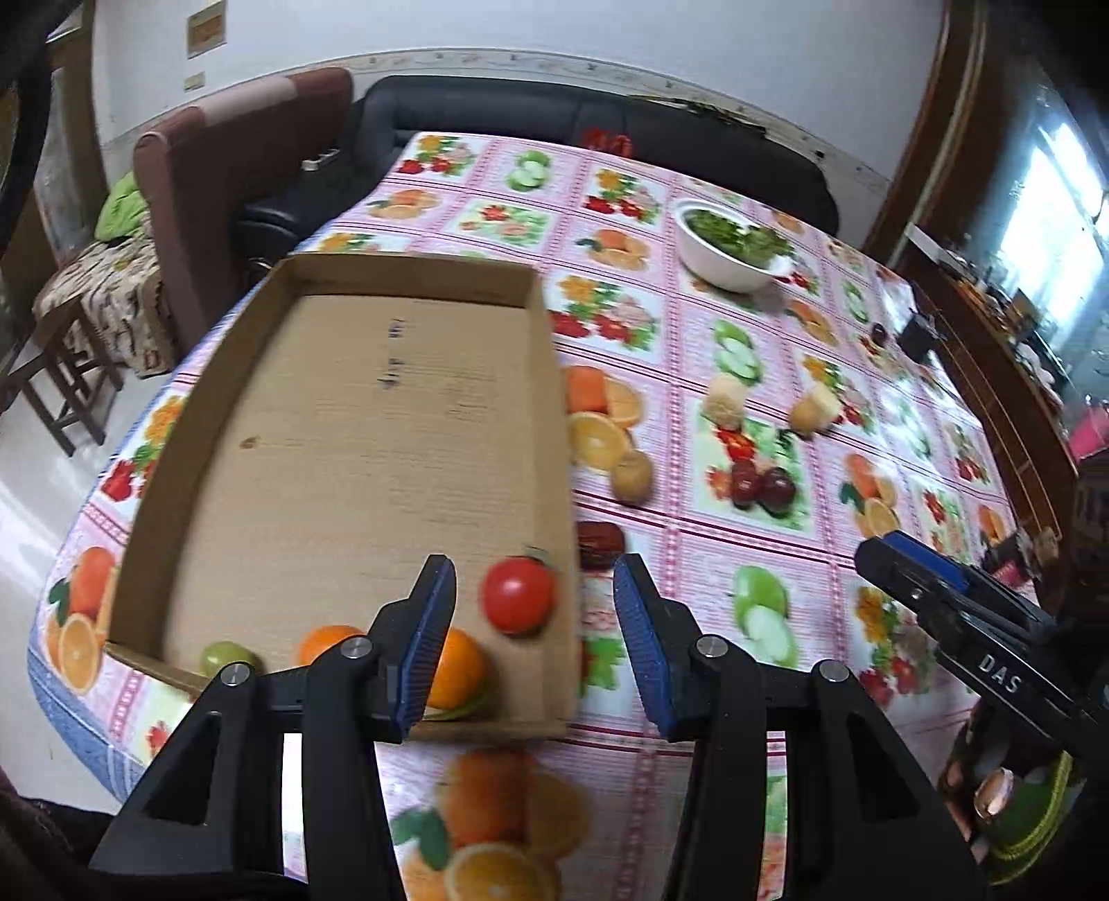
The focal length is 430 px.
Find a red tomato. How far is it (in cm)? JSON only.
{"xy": [518, 586], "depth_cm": 16.6}
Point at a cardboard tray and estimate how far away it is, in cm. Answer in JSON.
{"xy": [375, 417], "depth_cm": 23.8}
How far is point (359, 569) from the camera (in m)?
0.185
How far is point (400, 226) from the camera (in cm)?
38.2
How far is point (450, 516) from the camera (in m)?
0.210
